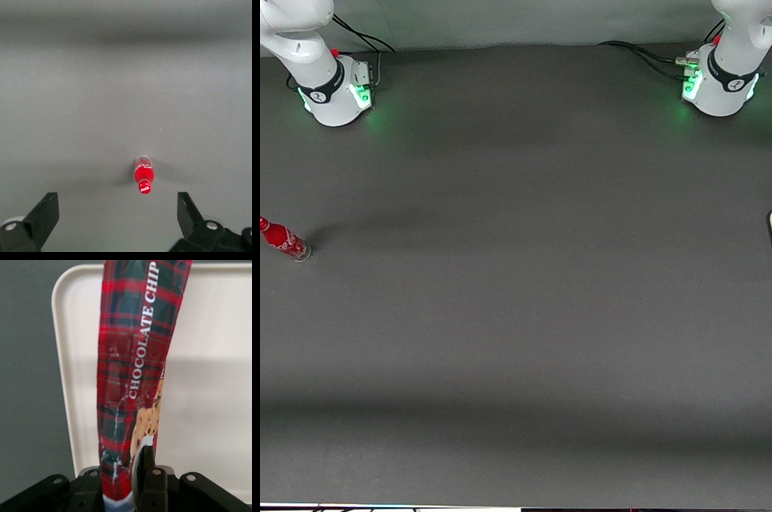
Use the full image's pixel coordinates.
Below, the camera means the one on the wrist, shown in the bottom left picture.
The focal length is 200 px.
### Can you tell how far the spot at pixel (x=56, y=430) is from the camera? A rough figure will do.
27 centimeters

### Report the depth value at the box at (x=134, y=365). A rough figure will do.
9 centimeters

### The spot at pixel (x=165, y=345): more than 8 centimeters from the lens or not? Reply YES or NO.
YES

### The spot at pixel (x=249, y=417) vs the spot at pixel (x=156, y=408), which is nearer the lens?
the spot at pixel (x=156, y=408)

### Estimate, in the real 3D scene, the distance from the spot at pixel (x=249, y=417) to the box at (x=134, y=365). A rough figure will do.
20 centimeters

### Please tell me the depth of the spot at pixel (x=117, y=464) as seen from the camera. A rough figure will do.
10 centimeters

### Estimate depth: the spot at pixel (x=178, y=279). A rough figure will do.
9 centimeters

